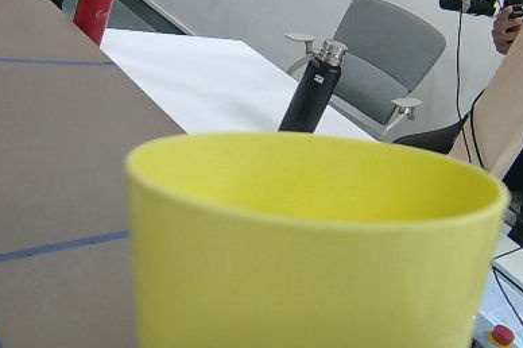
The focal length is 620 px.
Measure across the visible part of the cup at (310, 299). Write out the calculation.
True size ~ 7.2 cm
Opposite edges: (136, 299), (479, 299)
Size in pixels = 479 - 136 = 343 px
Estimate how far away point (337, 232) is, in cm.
11.3
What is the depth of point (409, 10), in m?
2.72
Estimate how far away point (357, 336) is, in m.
0.12
